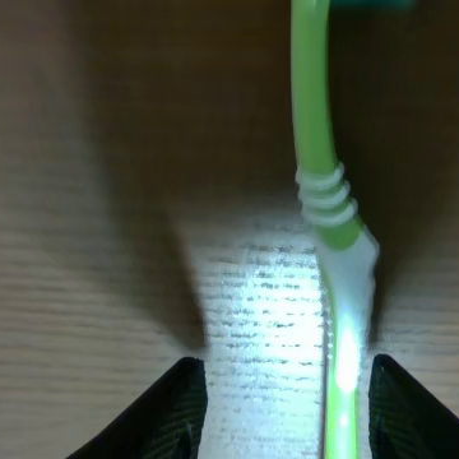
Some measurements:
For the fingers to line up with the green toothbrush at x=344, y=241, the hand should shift 1.4cm right.
